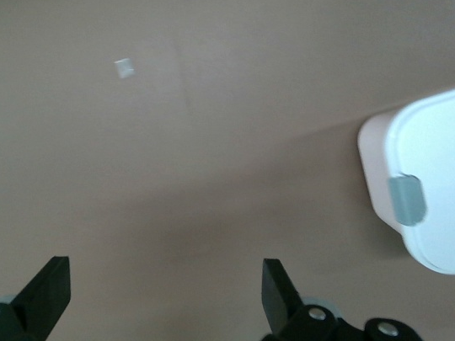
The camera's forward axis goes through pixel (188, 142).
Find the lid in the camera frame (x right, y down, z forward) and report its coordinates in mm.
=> (294, -4, 410)
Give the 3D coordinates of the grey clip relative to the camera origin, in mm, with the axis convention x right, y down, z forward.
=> (281, 60, 417)
